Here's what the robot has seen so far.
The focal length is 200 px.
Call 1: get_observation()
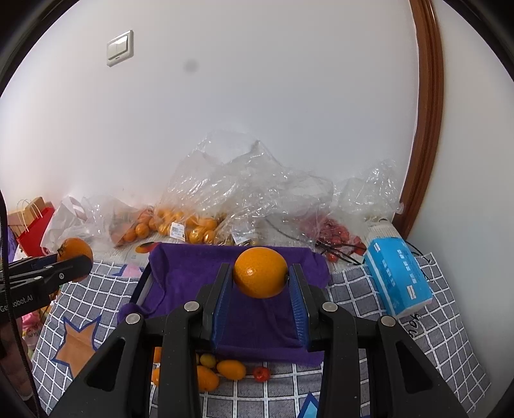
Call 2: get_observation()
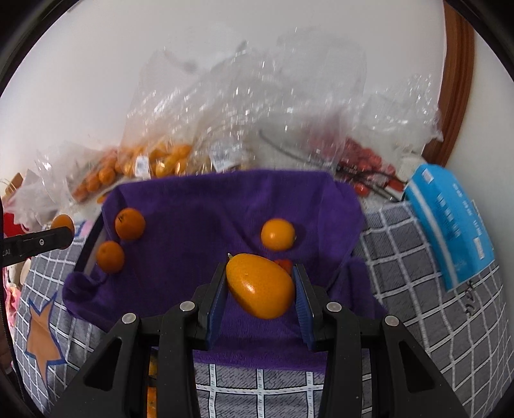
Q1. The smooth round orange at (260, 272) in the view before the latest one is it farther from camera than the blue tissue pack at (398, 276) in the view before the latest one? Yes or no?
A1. No

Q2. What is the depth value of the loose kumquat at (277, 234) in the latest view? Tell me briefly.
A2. The depth is 18.8 centimetres.

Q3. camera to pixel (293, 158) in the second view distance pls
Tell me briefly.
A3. Around 26.3 centimetres.

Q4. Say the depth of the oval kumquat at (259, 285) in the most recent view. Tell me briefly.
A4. 9.3 centimetres.

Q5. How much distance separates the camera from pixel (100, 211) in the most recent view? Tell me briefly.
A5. Depth: 22.4 centimetres.

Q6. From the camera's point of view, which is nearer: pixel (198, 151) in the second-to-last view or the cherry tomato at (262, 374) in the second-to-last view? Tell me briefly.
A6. The nearer one is the cherry tomato at (262, 374) in the second-to-last view.

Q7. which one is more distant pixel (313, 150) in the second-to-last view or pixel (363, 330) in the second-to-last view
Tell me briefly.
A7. Pixel (313, 150) in the second-to-last view is the more distant one.

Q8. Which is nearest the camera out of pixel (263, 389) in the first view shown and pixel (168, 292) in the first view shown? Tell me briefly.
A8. The closer one is pixel (263, 389) in the first view shown.

